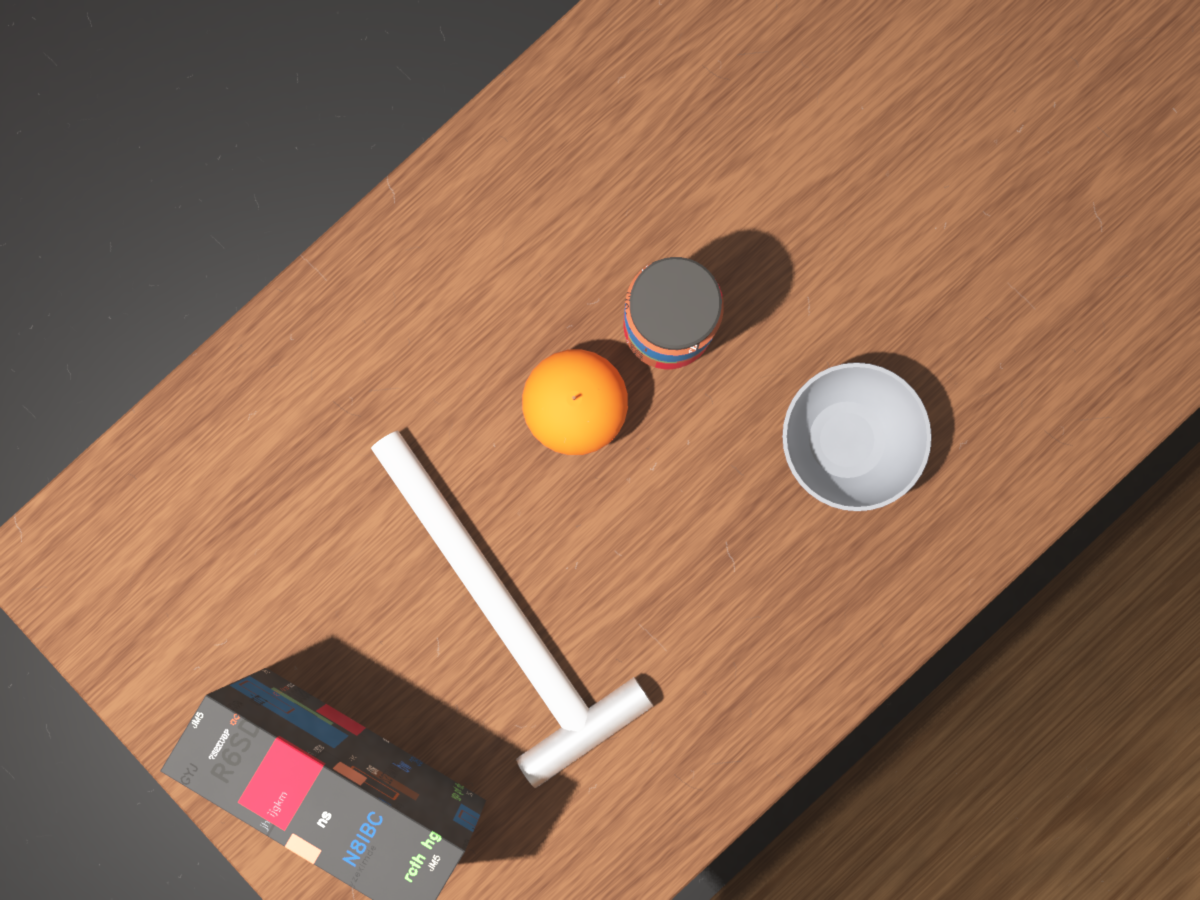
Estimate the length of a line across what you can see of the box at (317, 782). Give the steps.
Actual size ≈ 19.9 cm
Edge pixels: (197, 710), (455, 865)
Size in the image = √((455 − 197)² + (865 − 710)²) = 301 px
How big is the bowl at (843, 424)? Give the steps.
Actual size ≈ 11.1 cm
Edge pixels: (804, 385), (908, 489)
Size in the image = √((908 − 804)² + (489 − 385)²) = 147 px
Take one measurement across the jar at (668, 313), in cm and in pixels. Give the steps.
Actual size ≈ 6.9 cm
Edge pixels: (624, 313), (722, 313)
Size in the image = 722 − 624 = 98 px
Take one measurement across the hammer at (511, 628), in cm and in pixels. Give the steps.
Actual size ≈ 28.5 cm
Edge pixels: (381, 440), (593, 746)
Size in the image = √((593 − 381)² + (746 − 440)²) = 372 px
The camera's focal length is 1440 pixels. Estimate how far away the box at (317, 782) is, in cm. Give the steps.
Depth = focal length × actual size ÷ size in the image = 1440 × 19.9 ÷ 301 = 95.2 cm
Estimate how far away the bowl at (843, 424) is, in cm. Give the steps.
Depth = focal length × actual size ÷ size in the image = 1440 × 11.1 ÷ 147 = 108.7 cm
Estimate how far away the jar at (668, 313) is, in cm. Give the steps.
Depth = focal length × actual size ÷ size in the image = 1440 × 6.9 ÷ 98 = 101.4 cm
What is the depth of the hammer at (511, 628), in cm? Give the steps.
Depth = focal length × actual size ÷ size in the image = 1440 × 28.5 ÷ 372 = 110.3 cm
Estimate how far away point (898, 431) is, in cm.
112.1
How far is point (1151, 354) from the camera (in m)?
1.137
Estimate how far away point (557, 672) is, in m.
1.106
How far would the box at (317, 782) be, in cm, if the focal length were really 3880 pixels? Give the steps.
Depth = focal length × actual size ÷ size in the image = 3880 × 19.9 ÷ 301 = 256.5 cm
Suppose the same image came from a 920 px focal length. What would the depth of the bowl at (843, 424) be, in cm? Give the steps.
Depth = focal length × actual size ÷ size in the image = 920 × 11.1 ÷ 147 = 69.5 cm
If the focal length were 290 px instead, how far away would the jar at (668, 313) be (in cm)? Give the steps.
Depth = focal length × actual size ÷ size in the image = 290 × 6.9 ÷ 98 = 20.4 cm
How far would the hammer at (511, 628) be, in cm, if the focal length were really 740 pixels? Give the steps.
Depth = focal length × actual size ÷ size in the image = 740 × 28.5 ÷ 372 = 56.7 cm
